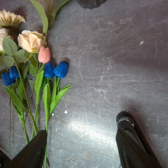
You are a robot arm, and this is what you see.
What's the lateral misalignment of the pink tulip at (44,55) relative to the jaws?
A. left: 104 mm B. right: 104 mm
A
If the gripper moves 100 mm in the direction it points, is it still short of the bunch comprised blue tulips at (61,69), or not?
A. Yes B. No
A
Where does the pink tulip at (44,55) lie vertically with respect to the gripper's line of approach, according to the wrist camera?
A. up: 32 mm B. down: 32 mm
A
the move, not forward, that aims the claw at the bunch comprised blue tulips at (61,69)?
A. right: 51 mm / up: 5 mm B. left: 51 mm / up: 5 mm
B
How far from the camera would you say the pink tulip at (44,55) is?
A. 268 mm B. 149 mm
A
